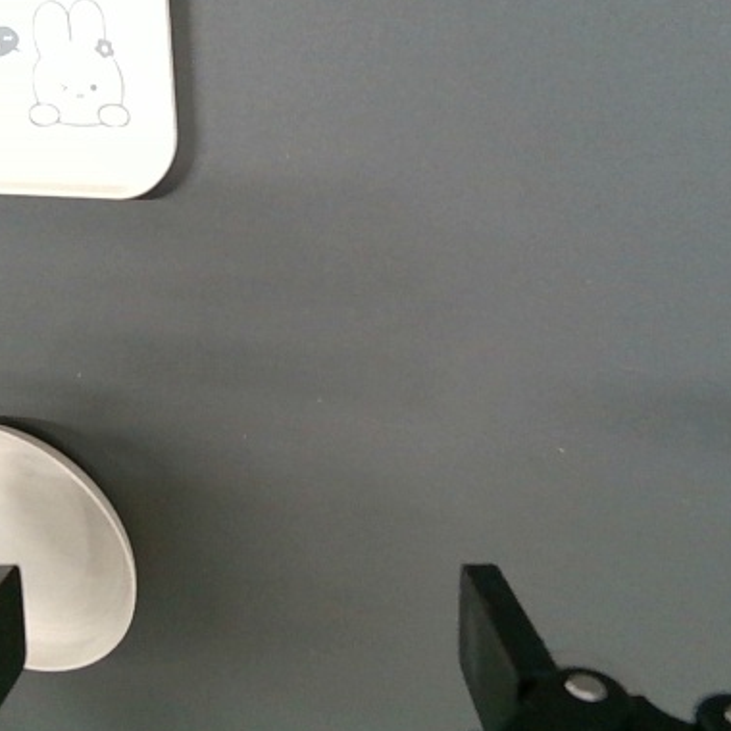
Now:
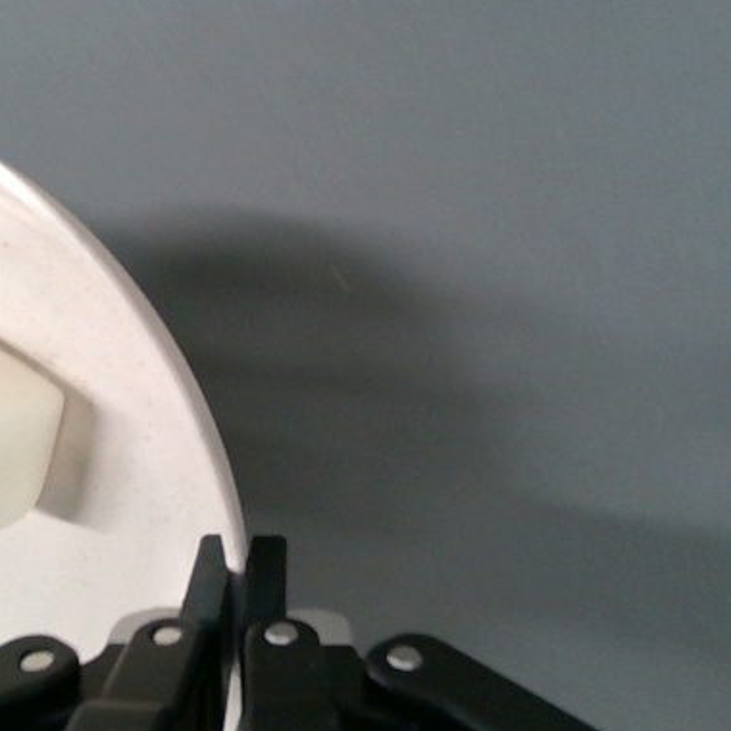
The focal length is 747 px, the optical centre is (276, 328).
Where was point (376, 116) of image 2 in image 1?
[76, 293]
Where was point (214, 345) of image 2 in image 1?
[22, 413]
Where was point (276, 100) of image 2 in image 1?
[26, 286]
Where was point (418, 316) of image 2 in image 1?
[119, 393]
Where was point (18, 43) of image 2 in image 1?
out of view
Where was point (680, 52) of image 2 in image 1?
[207, 262]
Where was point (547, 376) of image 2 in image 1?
[187, 419]
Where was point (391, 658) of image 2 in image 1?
on the gripper
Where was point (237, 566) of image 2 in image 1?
on the gripper
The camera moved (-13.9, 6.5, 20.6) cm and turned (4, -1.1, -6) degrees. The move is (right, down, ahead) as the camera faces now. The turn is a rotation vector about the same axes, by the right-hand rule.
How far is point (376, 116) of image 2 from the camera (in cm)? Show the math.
In image 1: (76, 293)
Lens distortion: small
Without the rotation = (76, 293) rotated by (-4, 1.1, 6) degrees = (94, 325)
Disparity in x = 94 - 376 = -282 px
Pixels from centre = 94 - 276 = -182 px
Depth = (focal length * move right - pixels from centre * move ahead) / disparity = (747 * (-13.9) - (-182) * 20.6) / (-282) = (-10383.3 - (-3749.2)) / (-282) = -6634.1 / (-282) = 23.5 cm
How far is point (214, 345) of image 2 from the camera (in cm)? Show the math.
In image 1: (22, 413)
Lens distortion: small
Without the rotation = (22, 413) rotated by (-4, 1.1, 6) degrees = (25, 439)
Disparity in x = 25 - 214 = -189 px
Pixels from centre = 25 - 276 = -251 px
Depth = (focal length * move right - pixels from centre * move ahead) / disparity = (747 * (-13.9) - (-251) * 20.6) / (-189) = (-10383.3 - (-5170.6)) / (-189) = -5212.7 / (-189) = 27.6 cm
